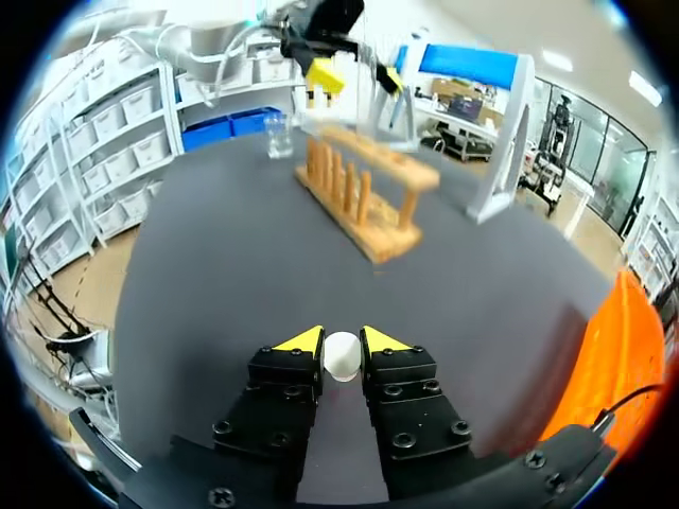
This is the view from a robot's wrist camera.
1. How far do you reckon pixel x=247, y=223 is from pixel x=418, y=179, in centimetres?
21.2 centimetres
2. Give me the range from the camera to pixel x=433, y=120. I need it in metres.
2.817 metres
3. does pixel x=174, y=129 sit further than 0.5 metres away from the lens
yes
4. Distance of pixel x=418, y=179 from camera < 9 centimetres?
no
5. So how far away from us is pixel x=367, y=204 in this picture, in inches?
9.0 inches
